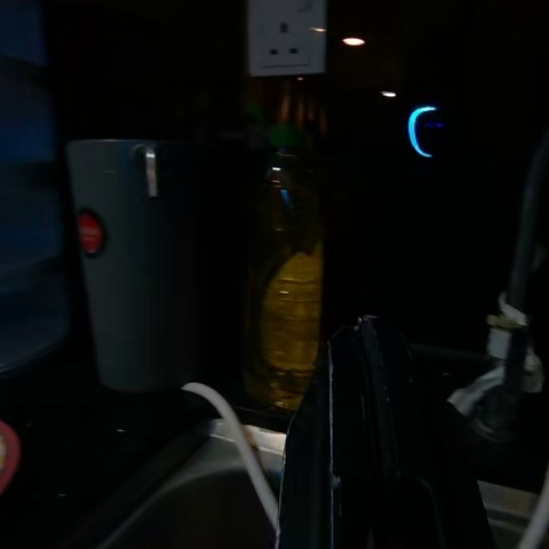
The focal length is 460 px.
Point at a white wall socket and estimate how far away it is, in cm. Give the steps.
Pixel: (288, 29)
Endpoints: (248, 38), (325, 38)
Size in pixels = 325 - 248 = 77 px
Real size: about 7.8 cm
Depth = focal length * real size / size in pixels = 460 * 7.8 / 77 = 46.6 cm
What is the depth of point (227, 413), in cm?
41.5
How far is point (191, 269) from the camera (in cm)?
43.7
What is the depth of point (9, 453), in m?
0.32
